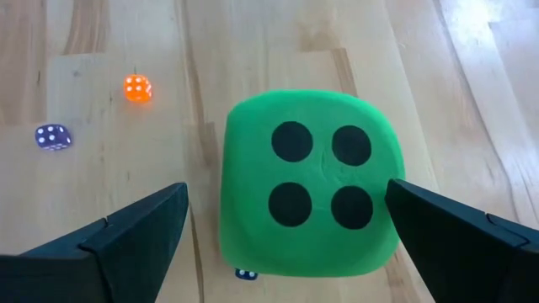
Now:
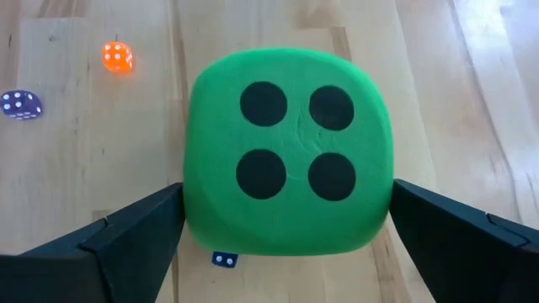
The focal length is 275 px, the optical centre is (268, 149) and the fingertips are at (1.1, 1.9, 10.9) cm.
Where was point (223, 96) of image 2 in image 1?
[256, 133]
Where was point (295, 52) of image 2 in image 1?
[318, 94]
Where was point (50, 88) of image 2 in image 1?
[76, 120]
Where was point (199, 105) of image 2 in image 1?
[233, 141]
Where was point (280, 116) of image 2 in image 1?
[307, 153]
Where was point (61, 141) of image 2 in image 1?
[89, 168]
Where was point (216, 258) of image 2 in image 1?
[239, 272]
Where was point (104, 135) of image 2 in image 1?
[128, 161]
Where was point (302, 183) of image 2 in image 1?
[326, 213]
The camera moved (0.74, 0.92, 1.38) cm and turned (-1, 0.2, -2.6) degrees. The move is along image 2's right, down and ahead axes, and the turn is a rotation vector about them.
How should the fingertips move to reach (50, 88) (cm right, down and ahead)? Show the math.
In image 1: (76, 120)
Lens distortion: small
With the camera's turn undone = (76, 120) rotated by (1, -0.2, 2.6) degrees = (76, 106)
Parallax in x = 76 - 50 = 26 px
Pixels from centre = 76 - 268 = -192 px
Depth = (focal length * move right - pixels from centre * move ahead) / parallax = (275 * 0.74 - (-192) * 1.38) / 26 = (203.5 - (-264.96)) / 26 = 468.46 / 26 = 18.0 cm
Right of the camera ~ -14.5 cm
Down from the camera ~ -4.0 cm
From the fingertips = (right, down, depth) - fingertips = (-14.5, -4.0, 18.0) - (1.1, 1.9, 10.9) = (-15.6, -5.9, 7.1) cm
Is that point where the fingertips would close? no
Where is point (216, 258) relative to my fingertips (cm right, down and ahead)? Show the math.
In image 1: (239, 272)
Lens distortion: small
With the camera's turn undone = (239, 272) rotated by (1, -0.2, 2.6) degrees = (233, 265)
Parallax in x = 233 - 216 = 17 px
Pixels from centre = 233 - 268 = -35 px
Depth = (focal length * move right - pixels from centre * move ahead) / parallax = (275 * 0.74 - (-35) * 1.38) / 17 = (203.5 - (-48.3)) / 17 = 251.8 / 17 = 14.8 cm
Right of the camera = (x - centre x) * depth / focal length = (216 - 268) * 14.8 / 275 = -2.8 cm
Down from the camera = (y - centre y) * depth / focal length = (258 - 149) * 14.8 / 275 = 5.9 cm
From the fingertips = (right, down, depth) - fingertips = (-2.8, 5.9, 14.8) - (1.1, 1.9, 10.9) = (-3.9, 4.0, 3.9) cm
Is that point where the fingertips would close? no
